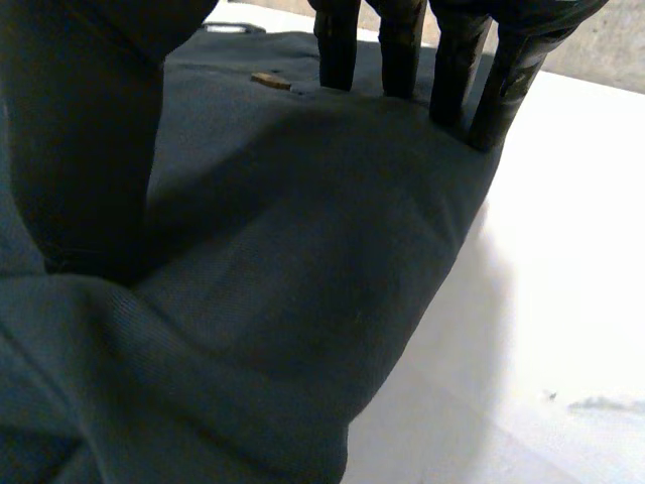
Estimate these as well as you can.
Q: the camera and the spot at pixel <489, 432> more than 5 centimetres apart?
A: yep
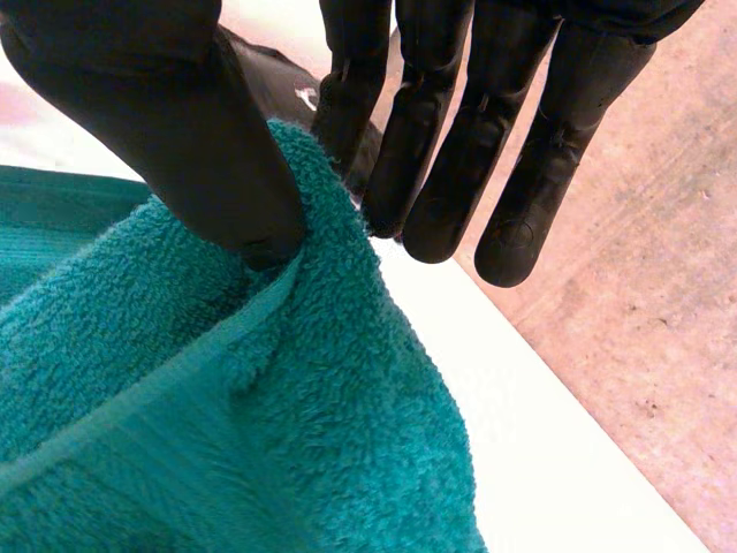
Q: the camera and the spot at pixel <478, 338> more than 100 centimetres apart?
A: nope
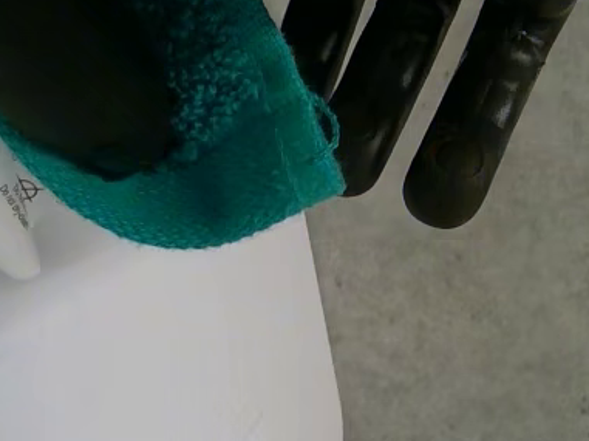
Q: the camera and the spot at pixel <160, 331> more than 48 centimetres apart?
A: nope
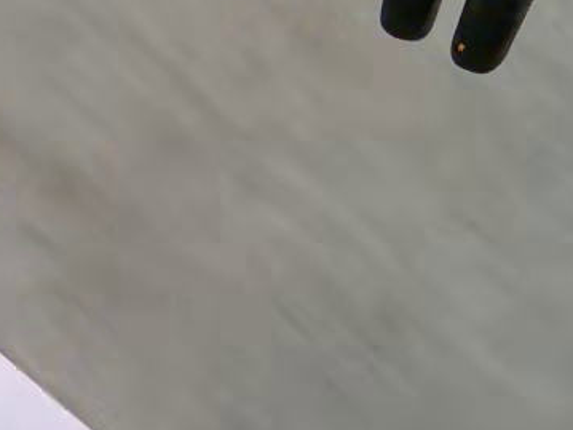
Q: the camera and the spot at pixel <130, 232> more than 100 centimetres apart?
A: nope
